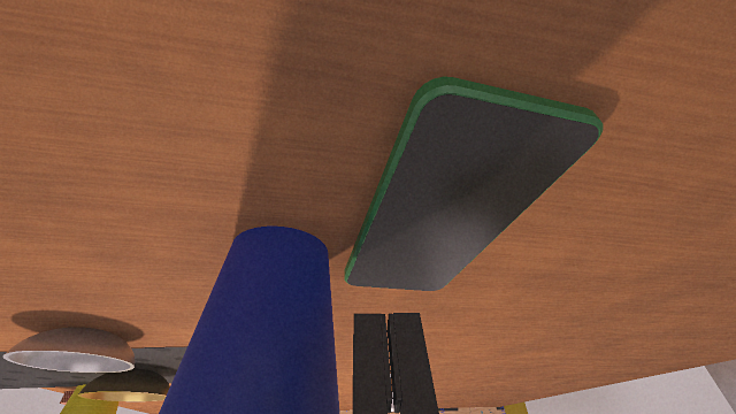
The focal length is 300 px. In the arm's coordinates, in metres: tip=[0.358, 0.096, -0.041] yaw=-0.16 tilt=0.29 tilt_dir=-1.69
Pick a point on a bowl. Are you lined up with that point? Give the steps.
Bowl: at (74, 344)
Where the gripper would land: (379, 222)
Offset right in the picture ≈ -0.235 m
Offset up in the picture ≈ -0.145 m
Picture right, in the arm's axes = (cos(yaw), sin(yaw)) = (cos(-0.16), sin(-0.16)) = (0.987, -0.159)
Picture up, in the arm's axes = (-sin(yaw), cos(yaw)) = (0.159, 0.987)
Move = offset right × picture right + offset up × picture up = -0.235 × (0.987, -0.159) + (-0.145) × (0.159, 0.987) = (-0.255, -0.106) m
New position = tip + move = (0.358, 0.096) + (-0.255, -0.106) = (0.103, -0.010) m
Length of the move = √((-0.255)² + (-0.106)²) = 0.276 m
Lined up (within 0.02 m)? 0.276 ≥ 0.02, so no
